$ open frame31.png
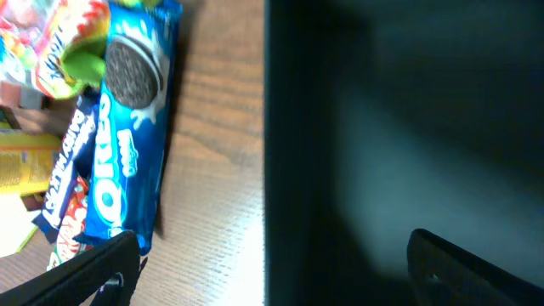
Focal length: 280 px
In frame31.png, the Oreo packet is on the left.
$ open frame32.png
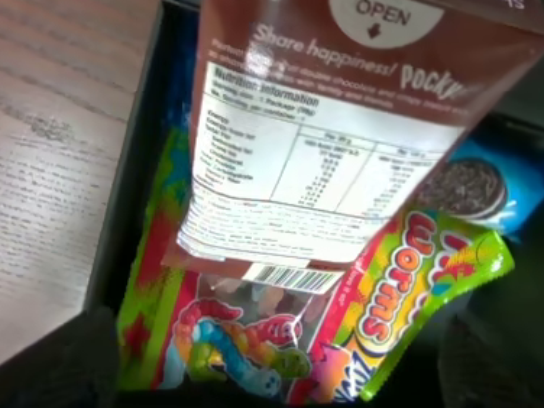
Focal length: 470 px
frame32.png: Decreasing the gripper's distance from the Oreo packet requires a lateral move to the right.
